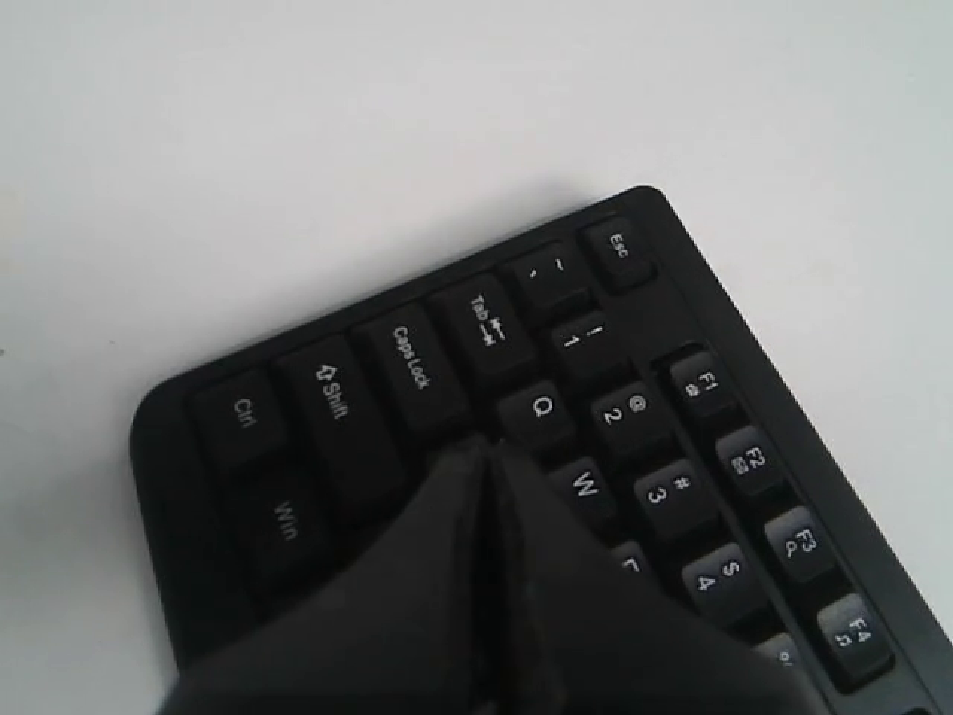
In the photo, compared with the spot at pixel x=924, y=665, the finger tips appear higher.
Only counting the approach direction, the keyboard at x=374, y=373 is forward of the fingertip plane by 5.0 cm.
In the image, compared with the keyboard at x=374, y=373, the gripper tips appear lower.
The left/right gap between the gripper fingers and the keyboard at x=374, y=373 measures 2.4 cm to the left.
